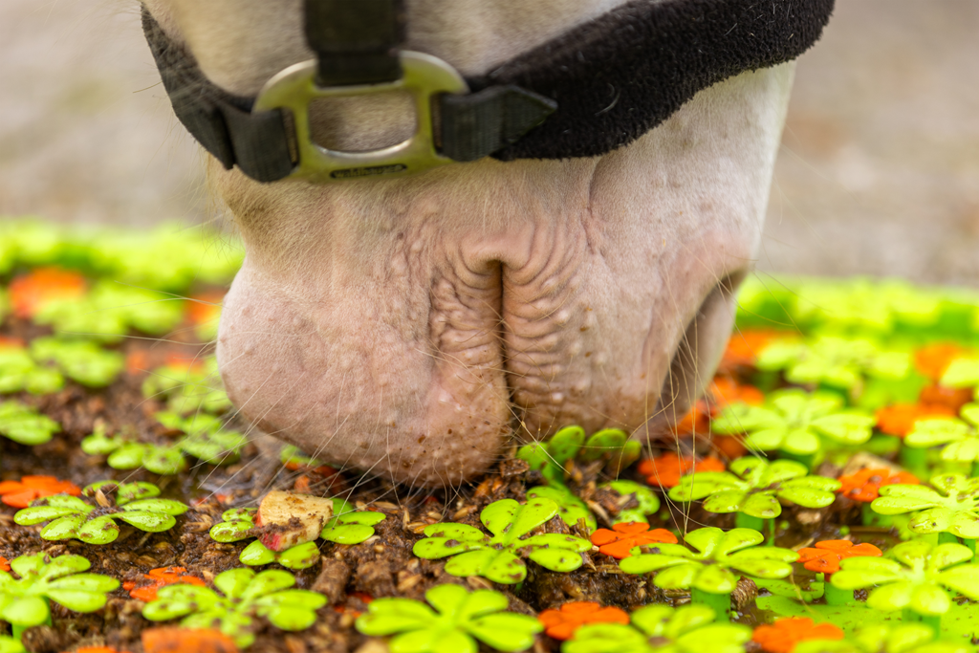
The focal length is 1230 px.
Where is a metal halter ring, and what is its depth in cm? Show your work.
Pixel: (366, 162)
Opposite edges: (254, 111), (467, 91)
Apparent size = √((467 - 254)² + (111 - 91)²) = 214 px
Physical size ≈ 5.0 cm
Distance = focal length · physical size / apparent size = 1230 · 5.0 / 214 = 28.7 cm
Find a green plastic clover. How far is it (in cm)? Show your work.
Pixel: (502, 543)
Opposite edges: (412, 549), (586, 539)
Apparent size = √((586 - 412)² + (549 - 539)²) = 174 px
Physical size ≈ 4.5 cm
Distance = focal length · physical size / apparent size = 1230 · 4.5 / 174 = 31.8 cm
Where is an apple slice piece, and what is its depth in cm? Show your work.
Pixel: (291, 519)
Opposite edges: (255, 525), (332, 509)
Apparent size = √((332 - 255)² + (525 - 509)²) = 79 px
Physical size ≈ 2.1 cm
Distance = focal length · physical size / apparent size = 1230 · 2.1 / 79 = 32.7 cm
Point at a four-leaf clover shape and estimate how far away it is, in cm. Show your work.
Pixel: (712, 560)
Opposite edges: (619, 566), (797, 555)
Apparent size = √((797 - 619)² + (566 - 555)²) = 178 px
Physical size ≈ 4.4 cm
Distance = focal length · physical size / apparent size = 1230 · 4.4 / 178 = 30.4 cm
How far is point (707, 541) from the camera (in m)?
0.316
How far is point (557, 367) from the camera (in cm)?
33.1
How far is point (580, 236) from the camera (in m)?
0.320
